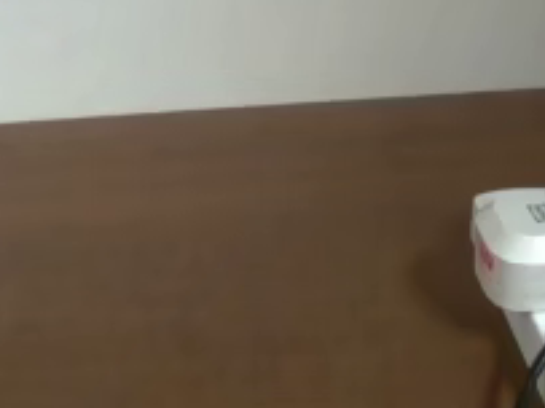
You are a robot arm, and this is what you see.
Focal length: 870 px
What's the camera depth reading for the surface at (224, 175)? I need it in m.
About 0.539 meters from the camera.
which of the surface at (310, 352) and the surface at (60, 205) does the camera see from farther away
The surface at (60, 205) is the more distant one.
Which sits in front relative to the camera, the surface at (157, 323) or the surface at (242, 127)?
The surface at (157, 323), it seems.
